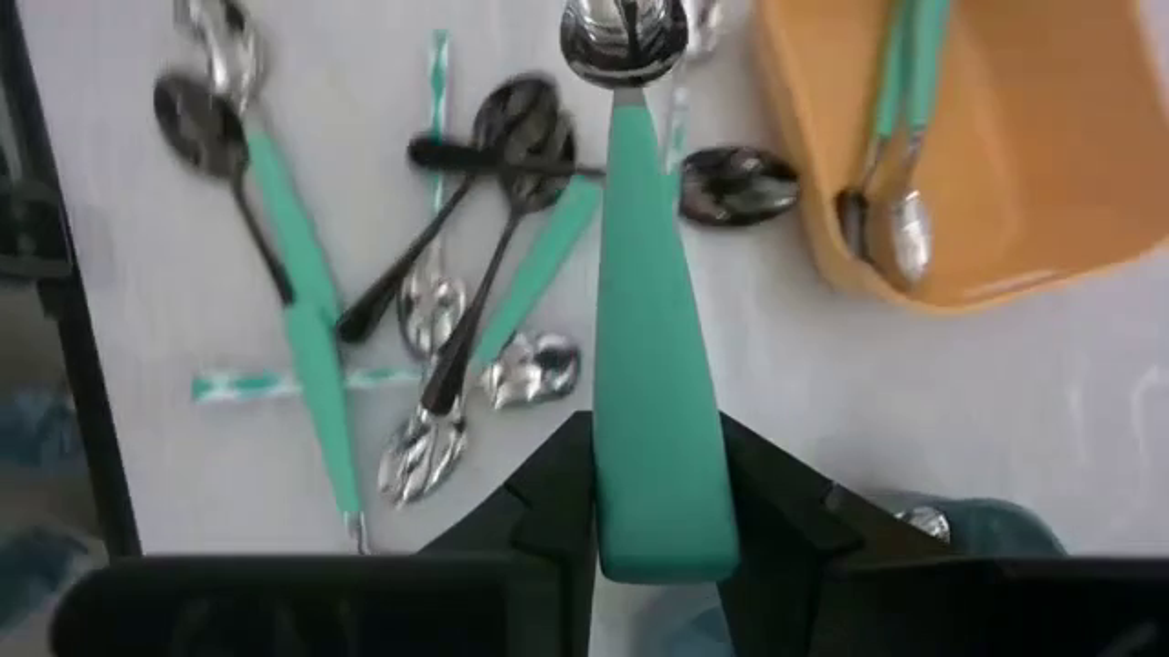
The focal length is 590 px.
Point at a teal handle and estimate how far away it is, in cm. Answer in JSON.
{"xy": [570, 219], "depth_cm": 31.0}
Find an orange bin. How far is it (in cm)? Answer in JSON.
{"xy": [1042, 181], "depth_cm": 30.2}
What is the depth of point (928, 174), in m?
0.322
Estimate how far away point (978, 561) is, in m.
0.039
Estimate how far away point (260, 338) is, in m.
0.315
